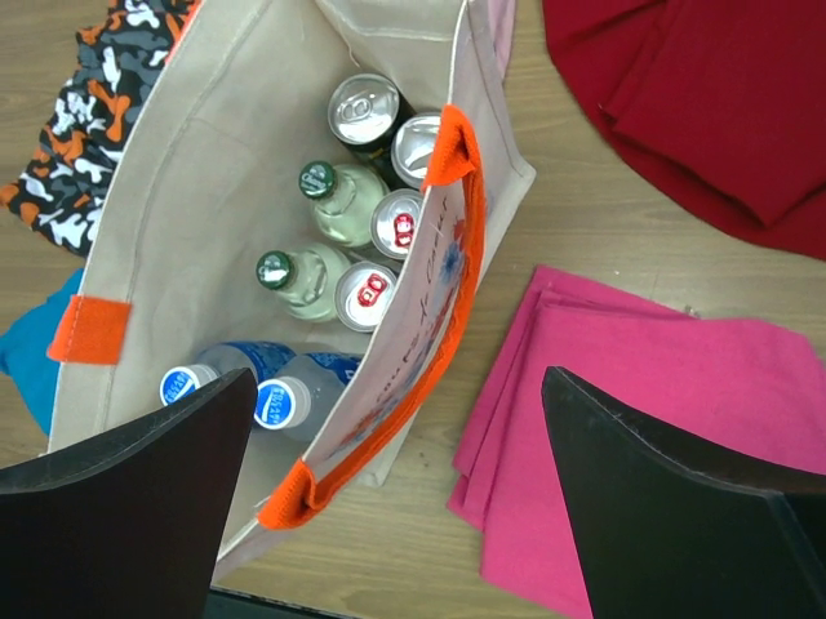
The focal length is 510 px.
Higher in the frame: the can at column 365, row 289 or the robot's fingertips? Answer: the can at column 365, row 289
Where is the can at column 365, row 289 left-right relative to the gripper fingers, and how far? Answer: left by 0.030 m
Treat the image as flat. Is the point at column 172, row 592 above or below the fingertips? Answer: below
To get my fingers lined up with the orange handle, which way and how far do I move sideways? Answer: left by 0.051 m
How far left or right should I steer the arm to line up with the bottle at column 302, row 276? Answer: left by 0.075 m
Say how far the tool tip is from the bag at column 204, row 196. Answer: 0.255 m
